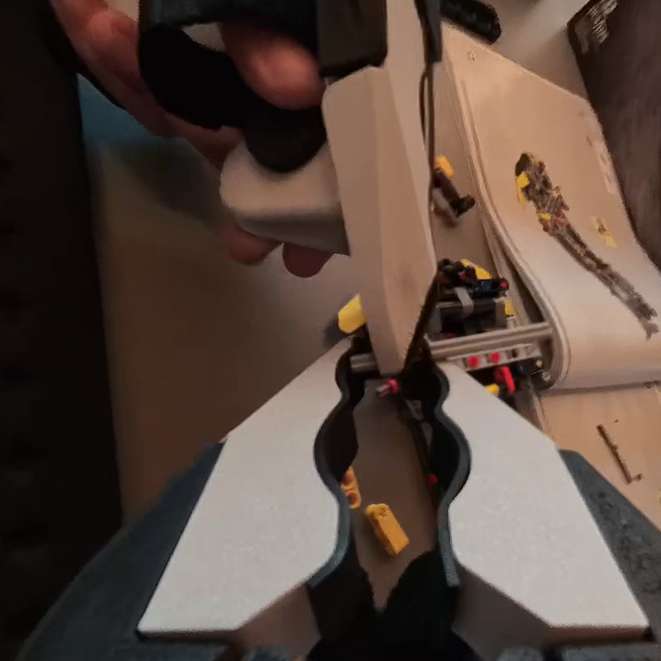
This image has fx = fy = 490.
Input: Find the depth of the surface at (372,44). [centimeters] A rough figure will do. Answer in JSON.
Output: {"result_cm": 11}
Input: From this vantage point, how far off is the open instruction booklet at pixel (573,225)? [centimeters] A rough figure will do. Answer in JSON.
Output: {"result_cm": 36}
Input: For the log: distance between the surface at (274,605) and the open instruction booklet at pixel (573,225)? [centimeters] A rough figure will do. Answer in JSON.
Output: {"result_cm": 38}
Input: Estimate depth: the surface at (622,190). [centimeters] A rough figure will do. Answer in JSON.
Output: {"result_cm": 43}
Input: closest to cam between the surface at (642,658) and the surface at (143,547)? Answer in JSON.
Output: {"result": "surface at (642,658)"}
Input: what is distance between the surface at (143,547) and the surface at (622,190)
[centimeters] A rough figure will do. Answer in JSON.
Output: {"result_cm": 49}
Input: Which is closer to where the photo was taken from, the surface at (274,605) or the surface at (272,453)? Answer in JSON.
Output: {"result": "surface at (274,605)"}
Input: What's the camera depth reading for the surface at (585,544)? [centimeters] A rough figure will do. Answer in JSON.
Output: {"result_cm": 7}
